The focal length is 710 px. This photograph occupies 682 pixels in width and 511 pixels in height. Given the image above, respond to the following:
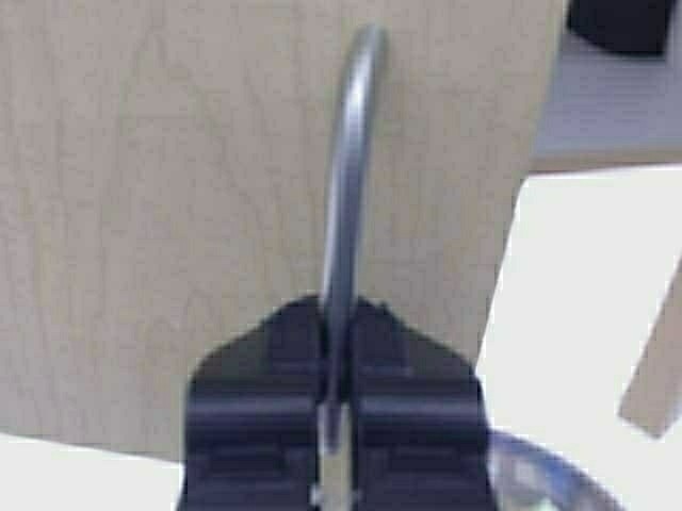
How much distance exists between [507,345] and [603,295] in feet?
0.561

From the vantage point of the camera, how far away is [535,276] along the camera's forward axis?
33.95 inches

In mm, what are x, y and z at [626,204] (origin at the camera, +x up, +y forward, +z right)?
(82, 828, 332)

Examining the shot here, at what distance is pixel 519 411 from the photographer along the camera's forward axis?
2.205 feet

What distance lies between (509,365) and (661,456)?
16.0 cm

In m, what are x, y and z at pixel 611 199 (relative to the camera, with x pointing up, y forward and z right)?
(0.087, 0.818, 0.311)

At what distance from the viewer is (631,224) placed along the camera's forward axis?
85.2 centimetres

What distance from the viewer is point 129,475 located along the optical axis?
0.575 metres

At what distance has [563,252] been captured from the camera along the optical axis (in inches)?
33.84

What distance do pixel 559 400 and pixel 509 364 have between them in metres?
0.062

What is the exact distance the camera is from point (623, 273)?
2.903ft

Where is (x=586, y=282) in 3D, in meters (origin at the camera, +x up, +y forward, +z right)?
(-0.009, 0.859, 0.297)

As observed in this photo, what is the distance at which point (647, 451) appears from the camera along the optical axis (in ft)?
2.111

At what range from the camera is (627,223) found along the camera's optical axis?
2.781 ft

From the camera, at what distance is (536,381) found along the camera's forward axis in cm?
70.8
